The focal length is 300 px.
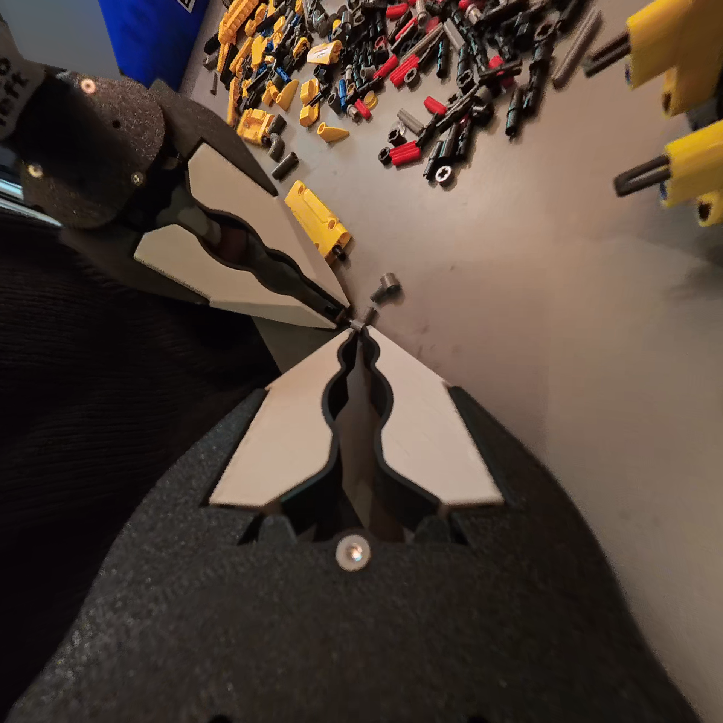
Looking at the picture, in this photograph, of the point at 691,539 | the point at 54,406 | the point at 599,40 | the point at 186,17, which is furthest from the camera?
the point at 186,17

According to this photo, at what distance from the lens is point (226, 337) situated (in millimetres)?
243

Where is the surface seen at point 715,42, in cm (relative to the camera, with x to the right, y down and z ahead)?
(7.4, -6.6, 6.3)

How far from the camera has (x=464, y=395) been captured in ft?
0.308

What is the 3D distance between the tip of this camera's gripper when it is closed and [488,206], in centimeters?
7.7

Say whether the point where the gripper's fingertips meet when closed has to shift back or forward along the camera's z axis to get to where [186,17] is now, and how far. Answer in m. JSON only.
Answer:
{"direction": "forward", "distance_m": 0.271}

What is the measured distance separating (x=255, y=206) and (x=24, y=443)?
0.175m

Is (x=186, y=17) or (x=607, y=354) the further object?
(x=186, y=17)

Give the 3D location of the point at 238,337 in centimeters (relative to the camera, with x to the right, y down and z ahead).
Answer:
(-9.9, -1.9, 24.3)

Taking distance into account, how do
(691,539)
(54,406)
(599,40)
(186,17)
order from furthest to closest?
1. (186,17)
2. (54,406)
3. (599,40)
4. (691,539)

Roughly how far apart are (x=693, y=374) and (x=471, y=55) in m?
0.160

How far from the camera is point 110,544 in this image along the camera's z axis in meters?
0.172

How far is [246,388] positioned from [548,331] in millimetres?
202

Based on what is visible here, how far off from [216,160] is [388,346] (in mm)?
122

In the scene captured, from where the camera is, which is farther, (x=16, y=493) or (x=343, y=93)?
(x=343, y=93)

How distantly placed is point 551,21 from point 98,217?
205 millimetres

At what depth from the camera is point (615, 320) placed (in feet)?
0.308

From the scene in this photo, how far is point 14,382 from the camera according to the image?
0.166m

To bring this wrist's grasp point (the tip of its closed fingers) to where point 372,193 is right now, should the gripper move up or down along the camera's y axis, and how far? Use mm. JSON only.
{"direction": "up", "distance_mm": 80}

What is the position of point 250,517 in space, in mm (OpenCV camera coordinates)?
(-23, 32, 61)

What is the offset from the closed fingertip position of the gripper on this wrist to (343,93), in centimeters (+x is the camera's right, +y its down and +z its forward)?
(-1.2, -15.5, 4.0)

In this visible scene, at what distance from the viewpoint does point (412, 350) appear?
0.453 feet

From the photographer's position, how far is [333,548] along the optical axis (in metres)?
0.053

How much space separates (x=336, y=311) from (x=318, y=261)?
0.027 meters

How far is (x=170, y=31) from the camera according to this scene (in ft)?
1.381

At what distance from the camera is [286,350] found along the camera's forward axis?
197 millimetres

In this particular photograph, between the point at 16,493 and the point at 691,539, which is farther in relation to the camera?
the point at 16,493
